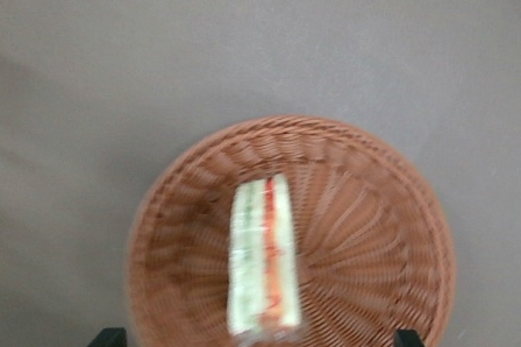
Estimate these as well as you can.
The range from the camera to the basket at 376,196 is 43.5cm.
Edge to edge, the sandwich at 264,259 spans 5.4cm.
From the look of it, the sandwich at 264,259 is 35.1cm from the camera.
